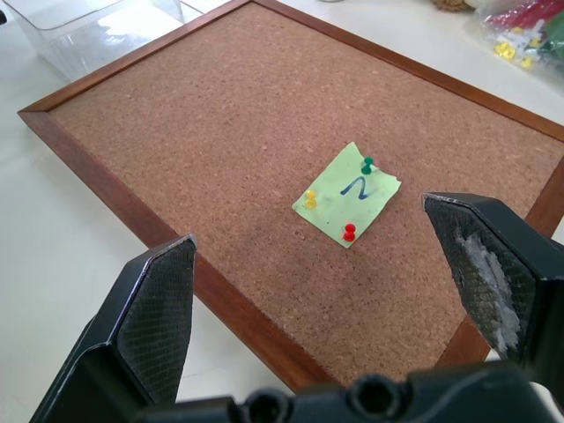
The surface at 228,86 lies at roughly 32.5 cm from the camera.
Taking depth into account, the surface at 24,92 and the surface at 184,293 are 34.9 cm apart.
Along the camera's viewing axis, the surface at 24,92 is 32.8 cm out.
